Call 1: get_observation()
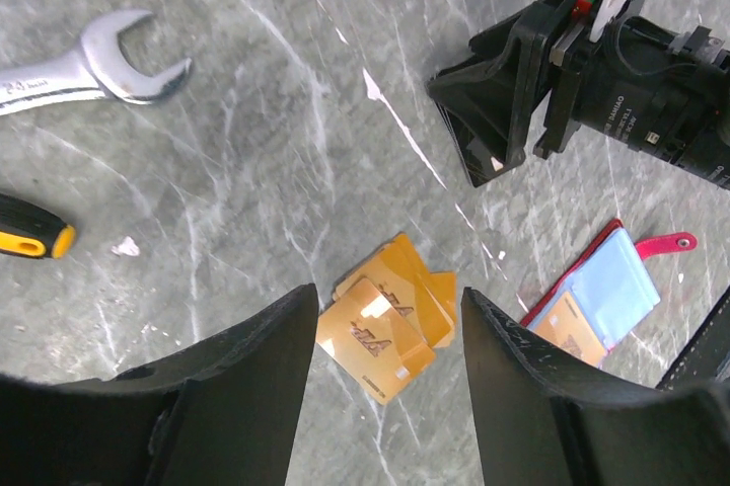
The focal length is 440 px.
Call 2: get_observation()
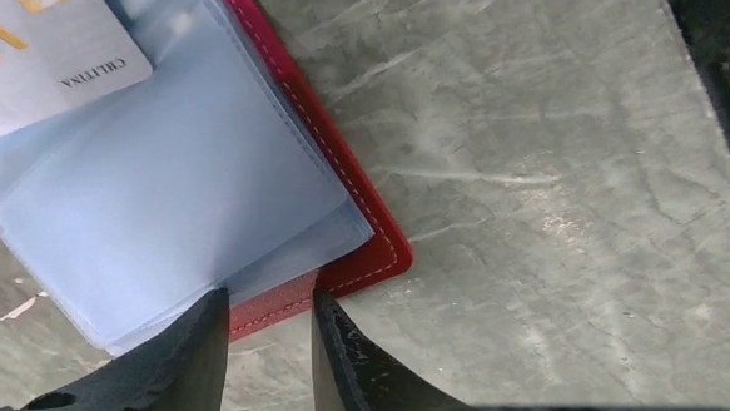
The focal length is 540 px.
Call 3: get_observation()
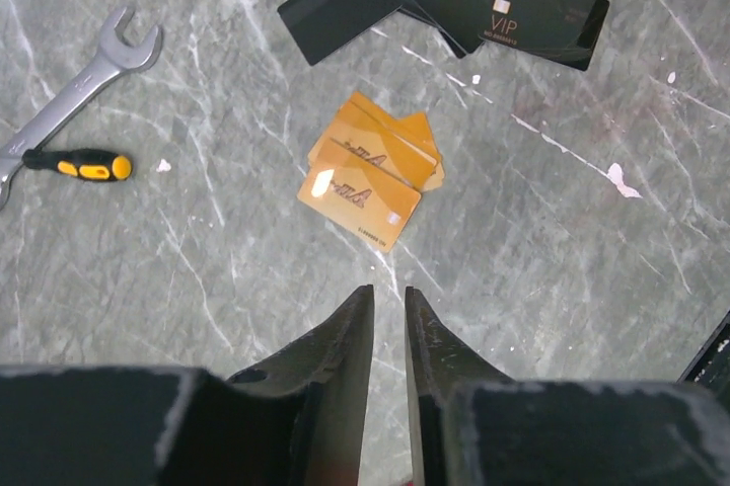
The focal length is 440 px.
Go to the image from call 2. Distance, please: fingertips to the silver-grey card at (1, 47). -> 89 mm
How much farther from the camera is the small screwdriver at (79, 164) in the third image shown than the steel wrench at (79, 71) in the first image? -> 119 mm
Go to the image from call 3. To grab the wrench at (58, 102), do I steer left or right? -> left
